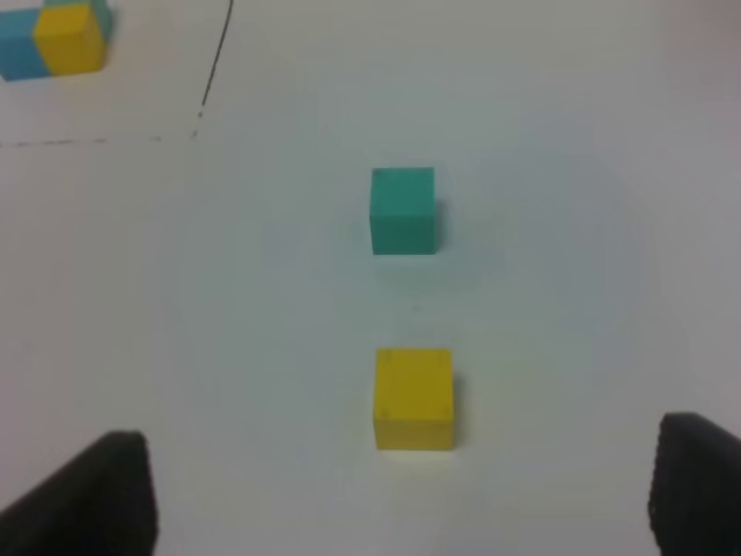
What is the remaining forward travel for the fingers to reach the yellow cube at pixel <412, 404>? No need to be exact. 189 millimeters
Find the left/right offset of the yellow cube at pixel <412, 404> relative to the tips of the gripper. No need to be exact. 18 millimeters right
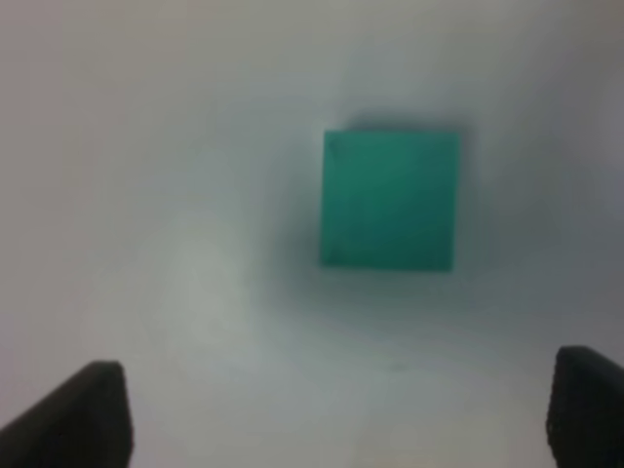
What is the remaining forward travel for the fingers to reach the unframed teal-green cube? No need to be exact. 75 millimeters
Find the left/right offset of the unframed teal-green cube relative to the tips of the gripper. No need to be exact. 20 millimeters right
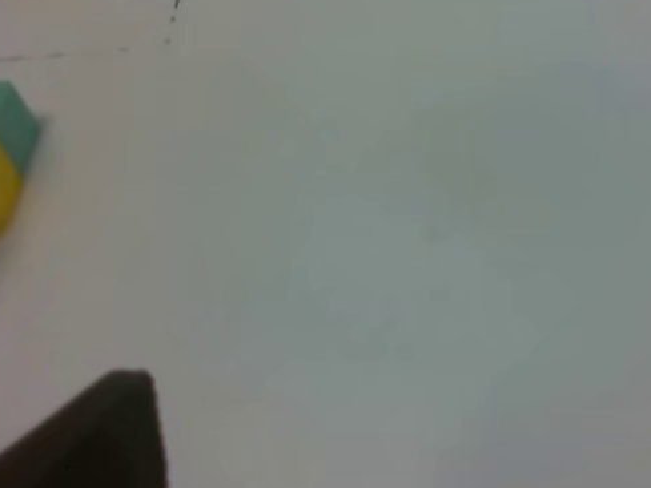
What is the remaining forward travel for the fingers to reach the yellow cube at pixel <7, 181>? No need to be exact. 319 millimeters
Find the left/right offset of the teal-green cube at pixel <9, 120> relative to the tips of the gripper. No need to be exact. 228 millimeters left
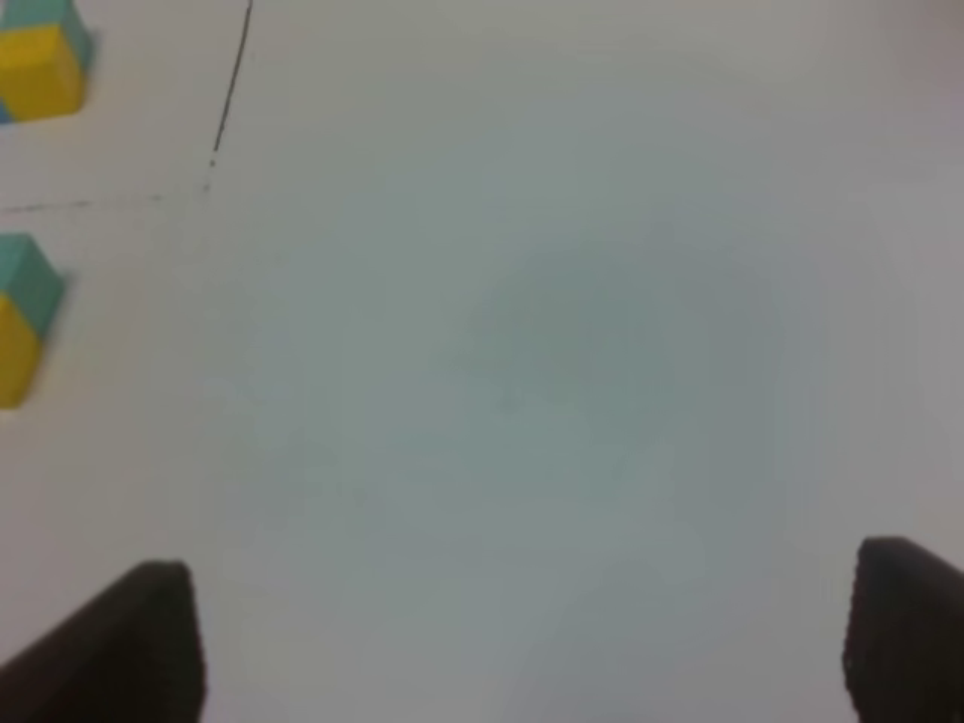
What is the remaining forward travel for the fingers to reach the teal-green cube at pixel <32, 282>? No need to be exact. 340 millimeters
Find the left/right offset of the teal-green cube at pixel <32, 282> relative to the tips of the gripper. No need to be exact. 226 millimeters left
